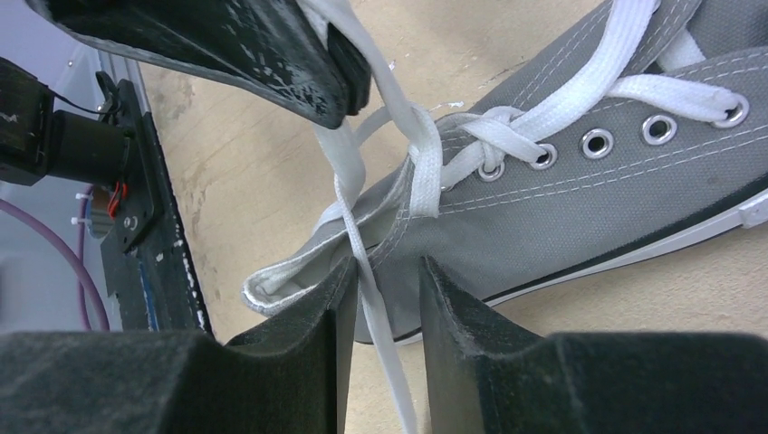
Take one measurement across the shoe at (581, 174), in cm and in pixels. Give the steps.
Actual span ~ 7.7 cm
Opposite edges: (540, 52), (613, 266)
Apparent span = sqrt((613 - 540)**2 + (266 - 52)**2) = 226 px
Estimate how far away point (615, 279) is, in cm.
15.3
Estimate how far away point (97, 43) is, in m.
0.10
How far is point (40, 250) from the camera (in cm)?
52.2
